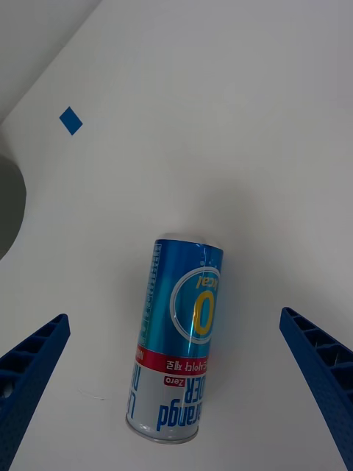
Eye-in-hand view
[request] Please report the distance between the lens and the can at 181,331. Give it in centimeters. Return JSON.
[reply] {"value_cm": 19}
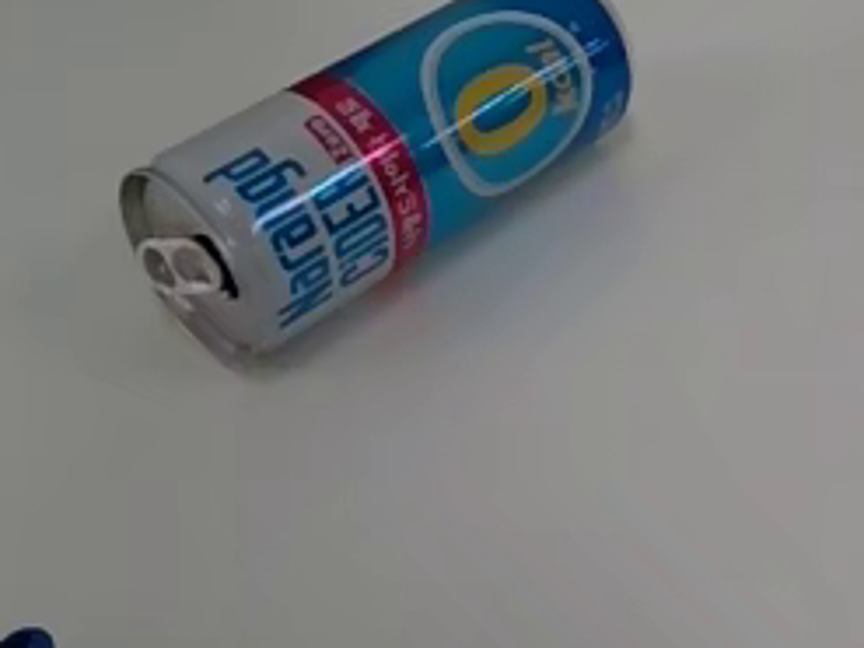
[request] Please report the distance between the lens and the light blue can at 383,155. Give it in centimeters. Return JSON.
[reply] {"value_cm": 32}
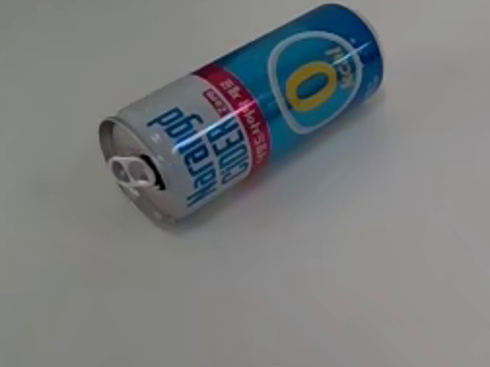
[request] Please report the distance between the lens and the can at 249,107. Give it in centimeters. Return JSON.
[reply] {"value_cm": 33}
